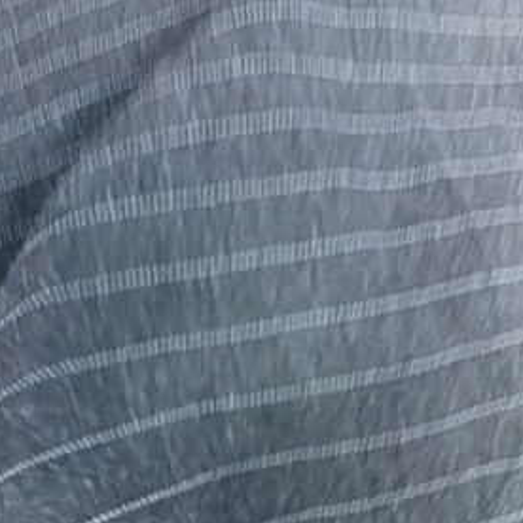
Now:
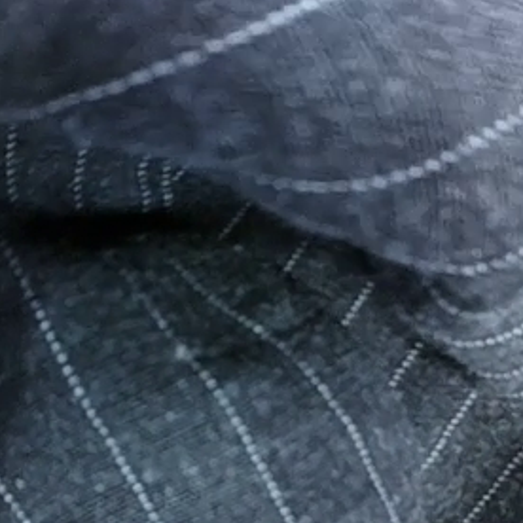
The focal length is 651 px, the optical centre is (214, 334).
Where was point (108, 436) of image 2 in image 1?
out of view
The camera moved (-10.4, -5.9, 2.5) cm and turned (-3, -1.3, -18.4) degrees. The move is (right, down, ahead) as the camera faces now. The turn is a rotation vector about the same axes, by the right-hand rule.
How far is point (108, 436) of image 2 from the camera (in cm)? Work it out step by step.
Same point in image 1: out of view, so can't triangulate
Estimated depth ≈ 6.6 cm
